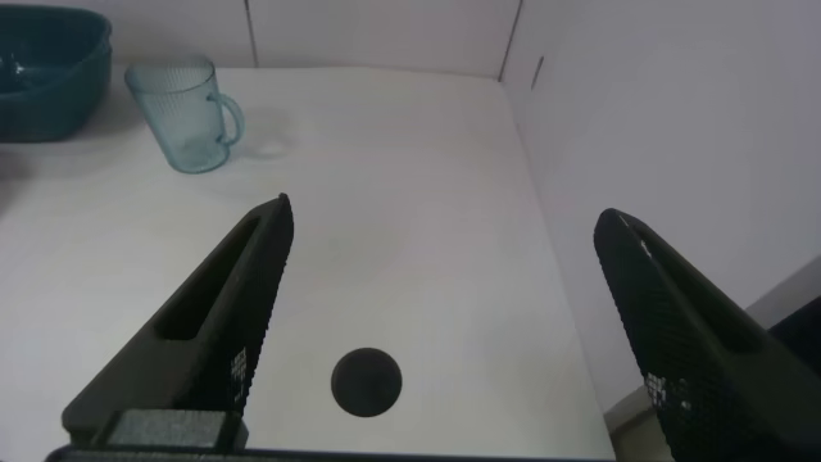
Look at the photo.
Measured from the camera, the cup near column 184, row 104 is 40.9 cm away.
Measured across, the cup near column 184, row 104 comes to 7.6 cm.
